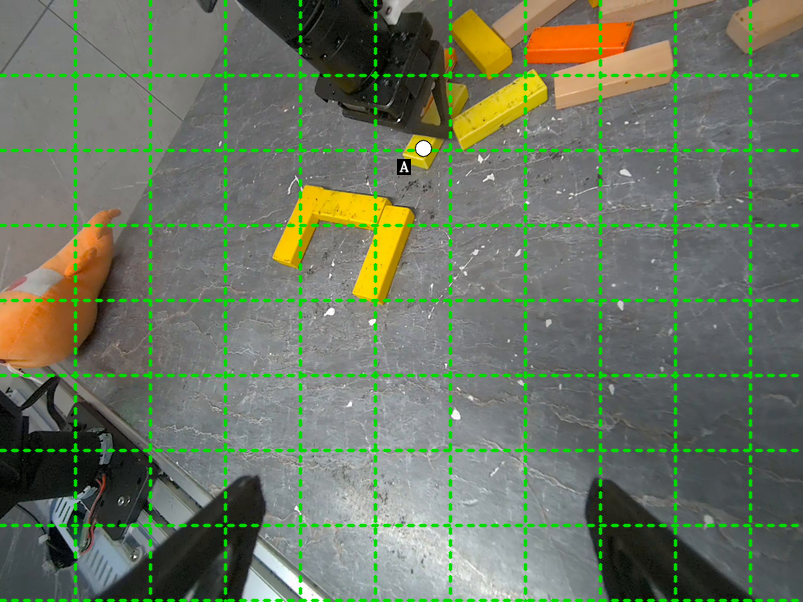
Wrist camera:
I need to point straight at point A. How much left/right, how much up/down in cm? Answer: Just 0.9 centimeters left and 6.4 centimeters up.
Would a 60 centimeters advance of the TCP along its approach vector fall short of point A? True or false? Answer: False
